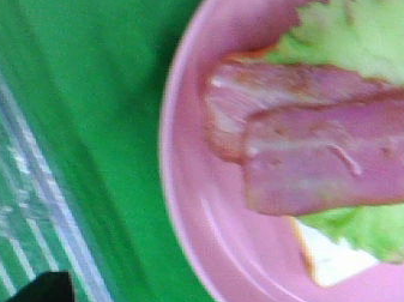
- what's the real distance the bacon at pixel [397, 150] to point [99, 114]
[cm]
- 12.9 centimetres
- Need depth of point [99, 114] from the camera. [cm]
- 26.5 centimetres
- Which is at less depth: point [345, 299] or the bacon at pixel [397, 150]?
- the bacon at pixel [397, 150]
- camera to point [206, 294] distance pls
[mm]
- 282 millimetres
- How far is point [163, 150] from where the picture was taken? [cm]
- 23.7 centimetres
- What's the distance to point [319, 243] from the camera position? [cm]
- 25.5 centimetres
